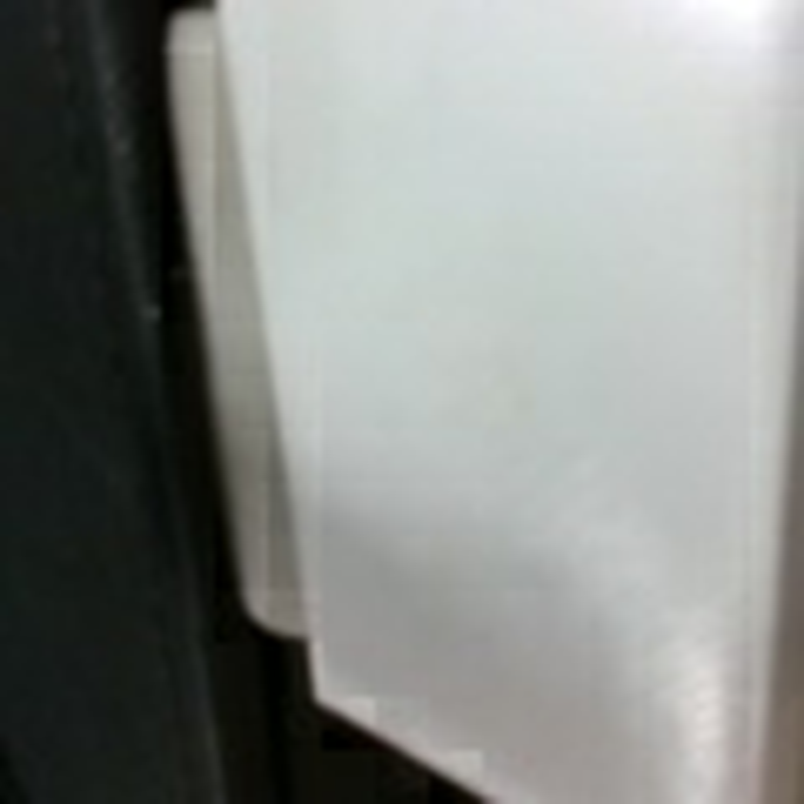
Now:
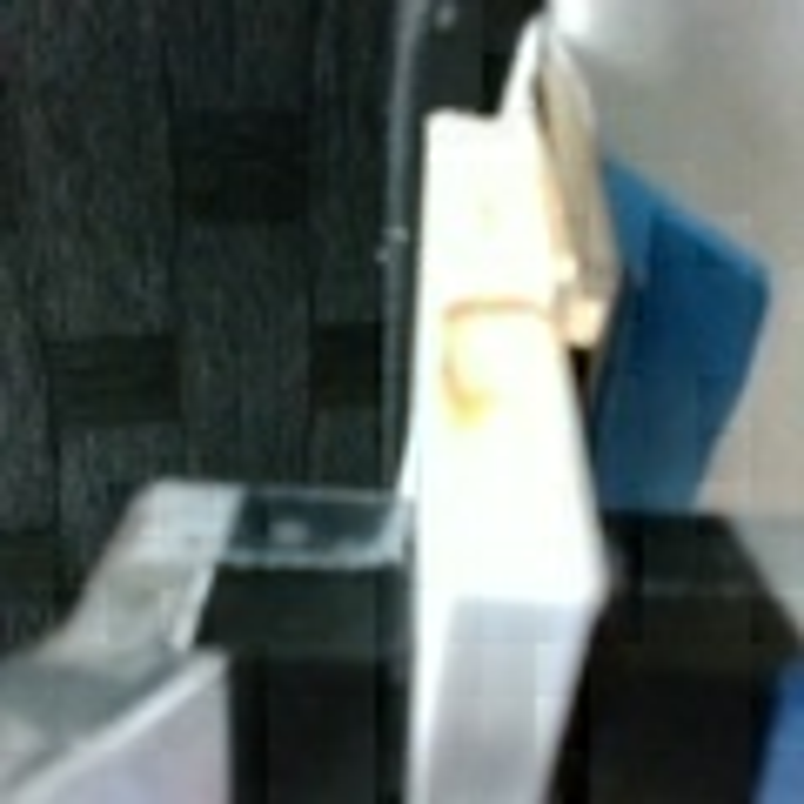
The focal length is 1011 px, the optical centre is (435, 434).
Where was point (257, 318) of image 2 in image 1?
out of view
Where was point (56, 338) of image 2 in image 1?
out of view
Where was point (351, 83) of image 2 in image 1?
out of view
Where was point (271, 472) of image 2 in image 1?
out of view
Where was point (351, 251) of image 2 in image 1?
out of view
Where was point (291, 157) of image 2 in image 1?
out of view
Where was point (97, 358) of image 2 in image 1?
out of view
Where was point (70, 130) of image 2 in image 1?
out of view
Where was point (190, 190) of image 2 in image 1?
out of view
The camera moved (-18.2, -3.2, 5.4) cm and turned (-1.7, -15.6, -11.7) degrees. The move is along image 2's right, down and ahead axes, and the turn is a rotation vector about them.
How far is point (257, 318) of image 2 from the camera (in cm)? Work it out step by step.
Same point in image 1: out of view, so can't triangulate
Depth ≈ 28.8 cm
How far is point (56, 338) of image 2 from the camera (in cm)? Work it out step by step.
Same point in image 1: out of view, so can't triangulate
Depth ≈ 27.9 cm
